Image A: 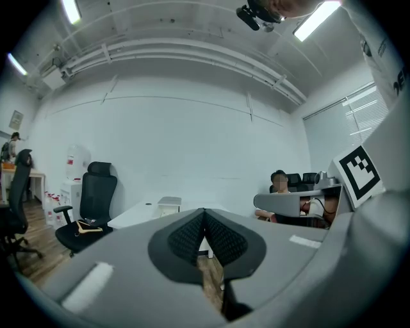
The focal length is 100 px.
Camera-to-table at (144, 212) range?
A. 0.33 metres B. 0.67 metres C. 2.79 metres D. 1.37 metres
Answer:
B.
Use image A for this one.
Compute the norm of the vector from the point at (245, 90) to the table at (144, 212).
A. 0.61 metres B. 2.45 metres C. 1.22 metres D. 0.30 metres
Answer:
B.
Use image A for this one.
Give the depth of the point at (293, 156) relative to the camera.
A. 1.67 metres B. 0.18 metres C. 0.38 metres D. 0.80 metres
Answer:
A.
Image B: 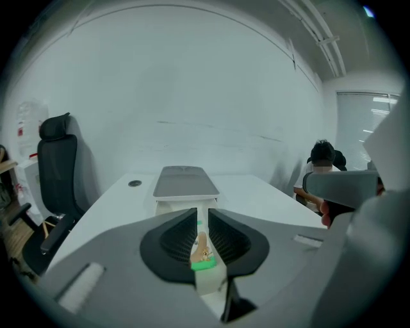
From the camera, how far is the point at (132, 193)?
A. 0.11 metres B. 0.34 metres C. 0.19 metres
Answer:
B.
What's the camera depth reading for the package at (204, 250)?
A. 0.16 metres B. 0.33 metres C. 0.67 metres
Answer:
A.
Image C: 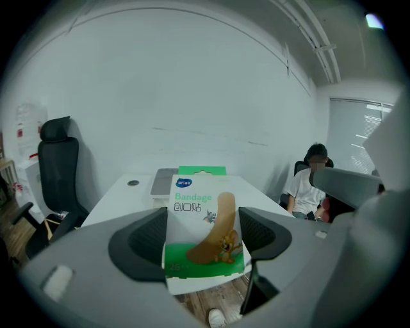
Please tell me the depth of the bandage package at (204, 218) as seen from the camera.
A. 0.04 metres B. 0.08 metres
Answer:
B.
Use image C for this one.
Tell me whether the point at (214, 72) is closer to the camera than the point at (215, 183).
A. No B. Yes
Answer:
A.
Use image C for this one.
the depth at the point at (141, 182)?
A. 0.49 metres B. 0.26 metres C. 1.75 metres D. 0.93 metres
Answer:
A.
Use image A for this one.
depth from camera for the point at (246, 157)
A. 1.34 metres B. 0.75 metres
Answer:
A.
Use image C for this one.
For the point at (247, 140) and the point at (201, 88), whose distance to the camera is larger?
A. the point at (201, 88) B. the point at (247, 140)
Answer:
B.
